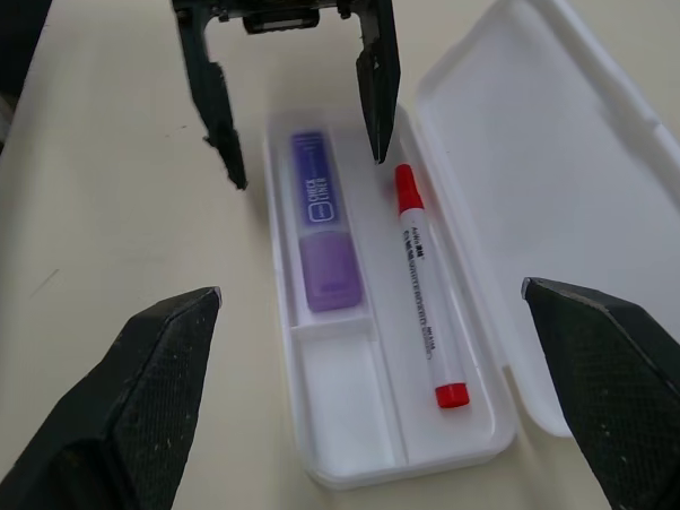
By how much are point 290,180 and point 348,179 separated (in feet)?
0.11

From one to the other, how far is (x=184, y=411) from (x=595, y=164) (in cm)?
16.6

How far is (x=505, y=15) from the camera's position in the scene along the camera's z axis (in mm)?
225

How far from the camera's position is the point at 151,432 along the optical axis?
0.07 meters

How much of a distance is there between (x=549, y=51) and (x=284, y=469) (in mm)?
212

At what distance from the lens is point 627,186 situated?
0.517ft

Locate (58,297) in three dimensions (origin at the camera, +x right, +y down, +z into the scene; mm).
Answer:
(-138, 21, 214)

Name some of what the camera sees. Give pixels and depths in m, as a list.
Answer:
- tray (348, 448): 0.184 m

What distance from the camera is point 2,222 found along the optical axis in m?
0.23

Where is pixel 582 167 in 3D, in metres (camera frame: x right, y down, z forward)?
(0.094, -0.034, 0.174)

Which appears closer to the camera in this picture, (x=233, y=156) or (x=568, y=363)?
(x=568, y=363)

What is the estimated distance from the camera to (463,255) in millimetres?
225

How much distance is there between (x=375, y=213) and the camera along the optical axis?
0.24 metres

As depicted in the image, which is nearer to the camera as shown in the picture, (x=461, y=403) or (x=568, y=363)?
(x=568, y=363)

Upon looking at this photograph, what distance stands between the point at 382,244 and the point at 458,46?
123 millimetres

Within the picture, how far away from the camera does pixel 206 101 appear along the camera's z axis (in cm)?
19.9

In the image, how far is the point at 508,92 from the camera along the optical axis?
216 mm
